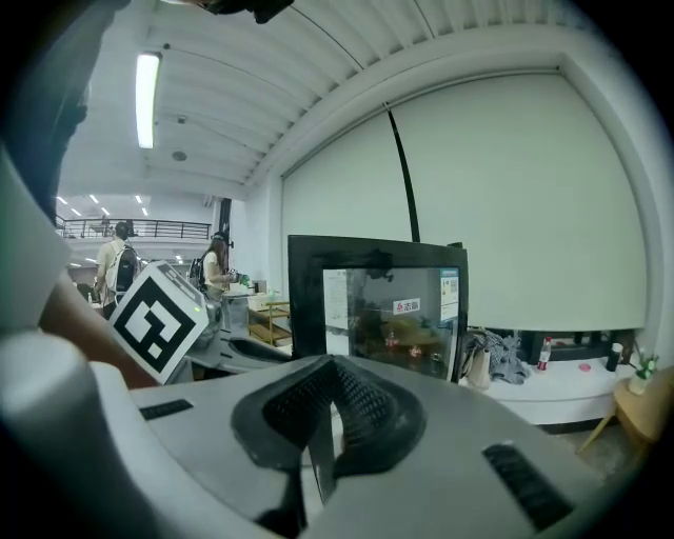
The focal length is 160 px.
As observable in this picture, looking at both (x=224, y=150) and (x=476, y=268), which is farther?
(x=224, y=150)

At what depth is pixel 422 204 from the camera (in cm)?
100.6

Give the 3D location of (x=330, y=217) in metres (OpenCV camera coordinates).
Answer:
(-0.072, -0.558, 1.544)

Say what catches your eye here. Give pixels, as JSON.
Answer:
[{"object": "glass door", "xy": [392, 314]}]

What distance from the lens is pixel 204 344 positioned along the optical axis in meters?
0.11

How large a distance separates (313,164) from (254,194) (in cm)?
129.6

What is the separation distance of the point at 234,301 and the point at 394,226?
6.154ft

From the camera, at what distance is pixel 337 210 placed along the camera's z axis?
1483 millimetres

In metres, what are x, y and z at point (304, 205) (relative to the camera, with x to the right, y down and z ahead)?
(-0.388, -0.805, 1.799)

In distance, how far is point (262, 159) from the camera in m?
1.99

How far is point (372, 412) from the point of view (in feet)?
0.21

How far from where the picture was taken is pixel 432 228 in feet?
3.19

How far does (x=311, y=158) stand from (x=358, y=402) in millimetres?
2264

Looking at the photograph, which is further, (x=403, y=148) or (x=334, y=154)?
(x=334, y=154)

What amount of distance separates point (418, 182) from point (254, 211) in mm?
2393

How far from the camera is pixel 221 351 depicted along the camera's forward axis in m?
0.12

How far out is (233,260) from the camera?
10.244 feet

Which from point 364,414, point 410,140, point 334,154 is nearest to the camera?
point 364,414
